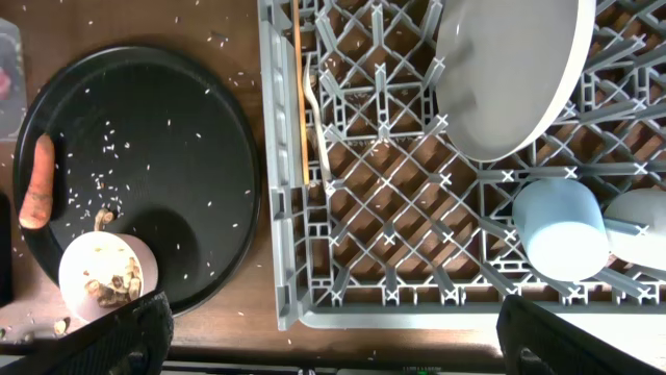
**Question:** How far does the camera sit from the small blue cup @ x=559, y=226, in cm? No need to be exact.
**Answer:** Roughly 28 cm from the viewpoint.

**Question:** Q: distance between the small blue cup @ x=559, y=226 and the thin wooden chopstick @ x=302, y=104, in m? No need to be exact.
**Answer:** The distance is about 0.28 m.

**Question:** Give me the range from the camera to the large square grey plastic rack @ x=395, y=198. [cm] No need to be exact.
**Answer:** Depth: 40 cm.

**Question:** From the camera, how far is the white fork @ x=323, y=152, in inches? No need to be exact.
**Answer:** 16 in or so.

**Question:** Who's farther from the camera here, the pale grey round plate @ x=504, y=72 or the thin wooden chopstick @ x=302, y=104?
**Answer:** I think the thin wooden chopstick.

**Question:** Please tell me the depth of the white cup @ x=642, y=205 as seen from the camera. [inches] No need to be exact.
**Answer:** The depth is 12 in.

